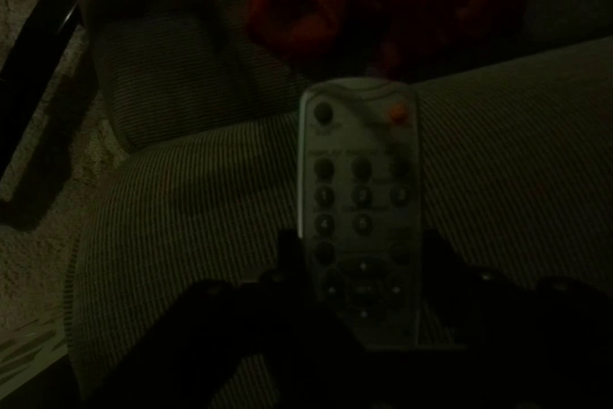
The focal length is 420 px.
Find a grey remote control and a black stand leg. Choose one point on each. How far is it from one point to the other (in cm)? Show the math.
Grey remote control: pixel (361, 182), depth ~ 15.8 cm
Black stand leg: pixel (14, 113), depth ~ 90.3 cm
Difference across the image ~ 64.2 cm
Depth difference = 90.3 - 15.8 = 74.5 cm
Straight-line distance = sqrt(difference across the image**2 + depth difference**2) = sqrt(64.2**2 + 74.5**2) = 98.3 cm
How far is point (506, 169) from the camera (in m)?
0.324
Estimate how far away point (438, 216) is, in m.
0.319
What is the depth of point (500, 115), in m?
0.348
